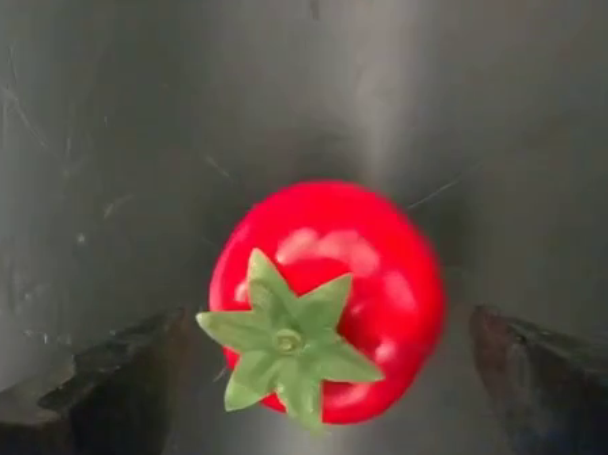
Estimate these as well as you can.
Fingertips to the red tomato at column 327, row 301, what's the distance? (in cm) approximately 1.0 centimeters
